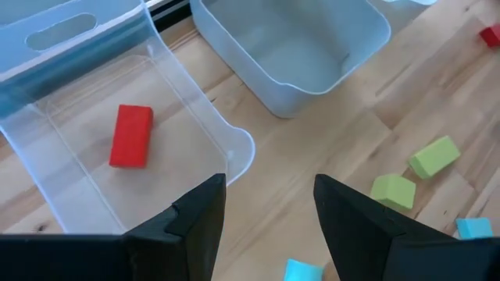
(1) Guess the length of the red block seen at 131,136.
A. 10.7 centimetres
B. 6.2 centimetres
Solution: B. 6.2 centimetres
